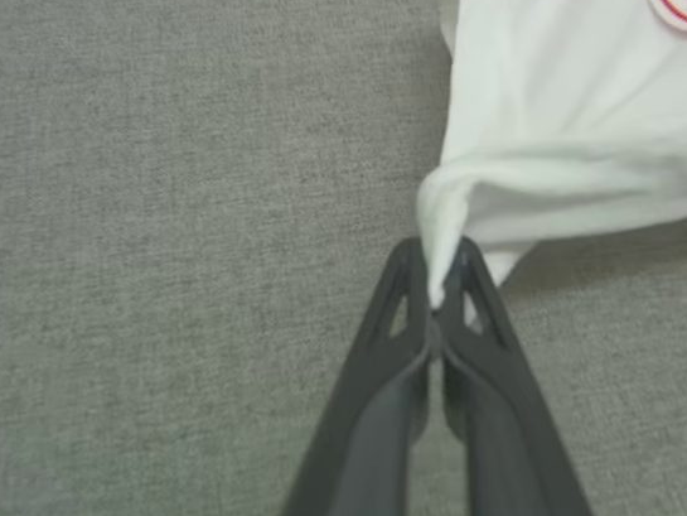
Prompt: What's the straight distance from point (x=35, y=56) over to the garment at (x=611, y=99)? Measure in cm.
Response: The 3D distance between point (x=35, y=56) and the garment at (x=611, y=99) comes to 15.7 cm.

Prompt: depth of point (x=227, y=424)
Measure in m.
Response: Relative to the camera, point (x=227, y=424) sits at a depth of 0.130 m.

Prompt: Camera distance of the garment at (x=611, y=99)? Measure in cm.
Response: Along the camera's viewing axis, the garment at (x=611, y=99) is 14.1 cm out.

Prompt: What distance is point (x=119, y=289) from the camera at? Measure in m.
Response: The depth of point (x=119, y=289) is 0.144 m.

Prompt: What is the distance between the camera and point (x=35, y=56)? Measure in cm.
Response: From the lens, point (x=35, y=56) is about 17.8 cm away.

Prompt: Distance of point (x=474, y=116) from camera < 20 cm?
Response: yes

